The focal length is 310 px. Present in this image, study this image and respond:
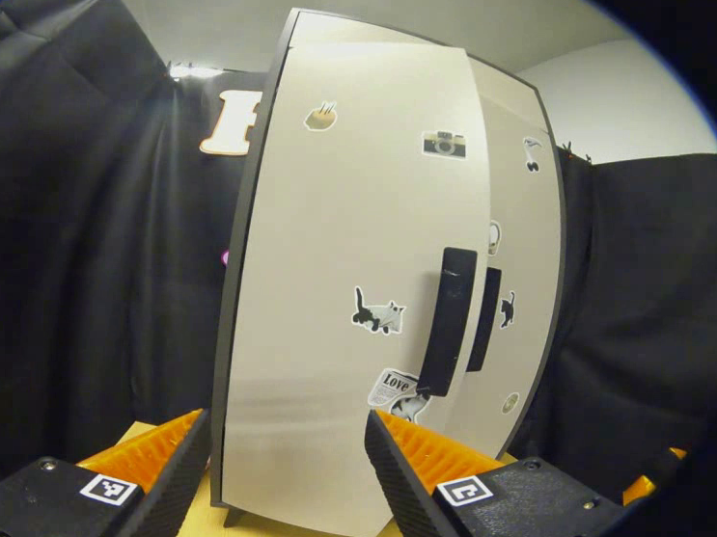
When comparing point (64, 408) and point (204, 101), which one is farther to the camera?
point (204, 101)

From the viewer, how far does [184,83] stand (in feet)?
2.335

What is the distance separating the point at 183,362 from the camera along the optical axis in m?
0.818

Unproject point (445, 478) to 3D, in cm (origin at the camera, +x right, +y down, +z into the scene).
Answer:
(3.5, 7.8, 7.8)

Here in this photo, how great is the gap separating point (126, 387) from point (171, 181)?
0.692 metres

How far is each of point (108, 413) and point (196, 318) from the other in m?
0.427

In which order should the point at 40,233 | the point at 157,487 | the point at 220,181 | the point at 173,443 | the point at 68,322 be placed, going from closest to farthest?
the point at 157,487, the point at 173,443, the point at 40,233, the point at 68,322, the point at 220,181

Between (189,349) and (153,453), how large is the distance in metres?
0.900

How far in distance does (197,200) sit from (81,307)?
0.493 metres

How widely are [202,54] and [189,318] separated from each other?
104.8cm

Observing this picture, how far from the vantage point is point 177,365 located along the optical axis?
2.650 ft

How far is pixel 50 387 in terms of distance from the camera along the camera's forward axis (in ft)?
0.946

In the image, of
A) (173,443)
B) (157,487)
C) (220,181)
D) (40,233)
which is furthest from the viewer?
(220,181)

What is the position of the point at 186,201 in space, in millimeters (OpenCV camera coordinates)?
(-485, -230, 768)

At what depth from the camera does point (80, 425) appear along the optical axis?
0.363 meters

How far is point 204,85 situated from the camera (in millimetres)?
747

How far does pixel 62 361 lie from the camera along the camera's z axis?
33.7 cm

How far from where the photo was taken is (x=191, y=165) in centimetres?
76.6

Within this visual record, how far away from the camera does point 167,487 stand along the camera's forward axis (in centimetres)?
5.6

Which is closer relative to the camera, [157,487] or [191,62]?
[157,487]

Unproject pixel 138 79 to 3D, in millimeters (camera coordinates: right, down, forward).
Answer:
(-466, -521, 443)

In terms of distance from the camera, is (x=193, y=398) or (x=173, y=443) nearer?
(x=173, y=443)

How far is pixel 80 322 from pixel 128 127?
510mm
